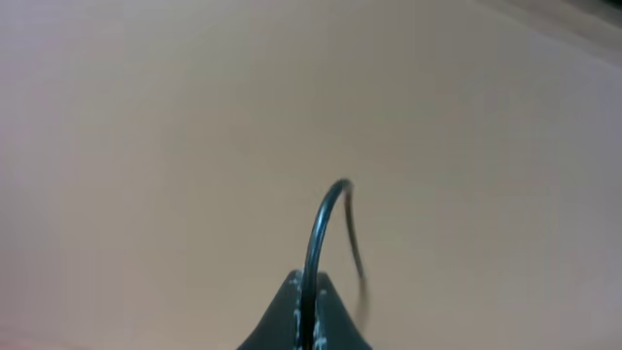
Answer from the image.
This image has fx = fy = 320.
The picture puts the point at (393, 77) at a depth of 38 centimeters.
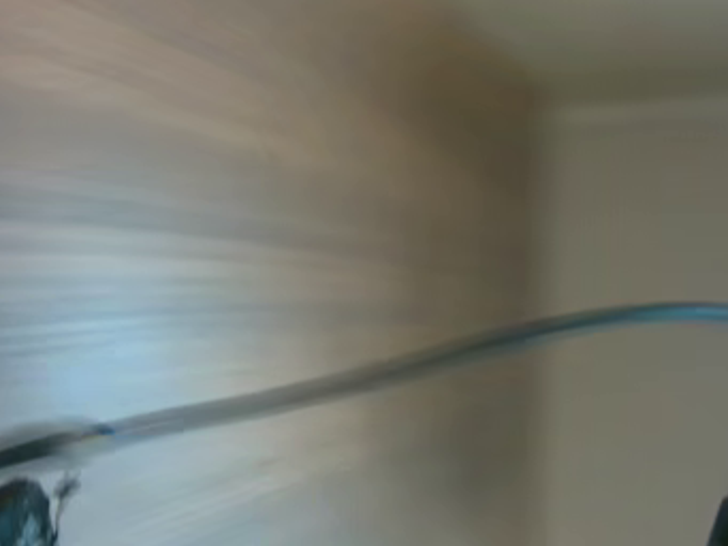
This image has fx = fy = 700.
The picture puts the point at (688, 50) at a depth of 72 centimeters.
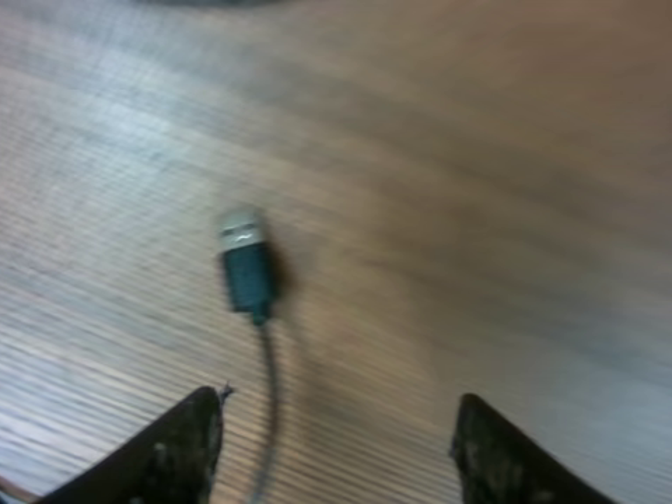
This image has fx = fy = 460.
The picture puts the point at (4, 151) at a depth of 14 centimeters.
